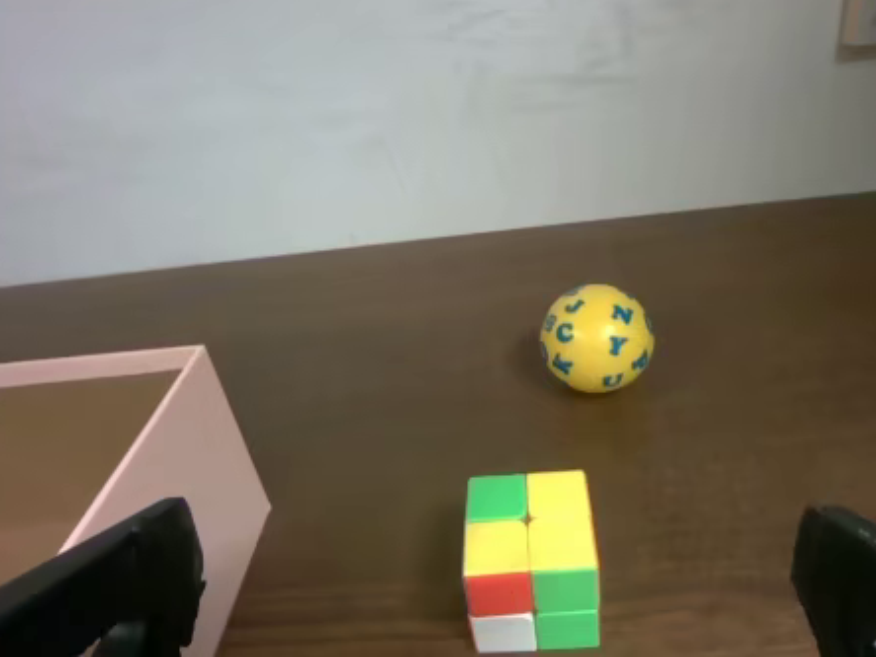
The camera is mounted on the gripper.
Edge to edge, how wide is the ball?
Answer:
6.4cm
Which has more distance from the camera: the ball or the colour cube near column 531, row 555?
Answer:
the ball
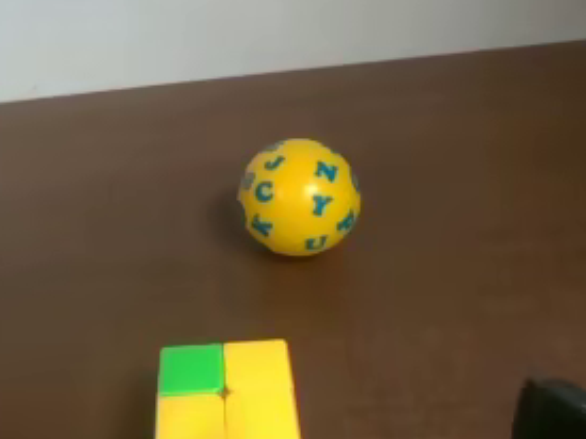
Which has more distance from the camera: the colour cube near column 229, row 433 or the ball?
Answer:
the ball
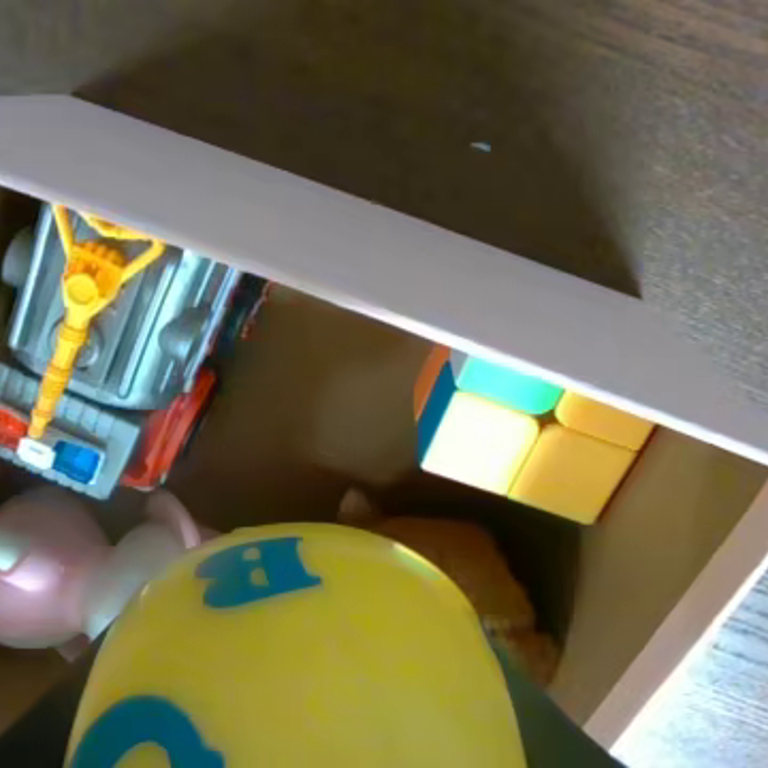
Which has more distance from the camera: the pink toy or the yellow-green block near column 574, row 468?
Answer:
the pink toy
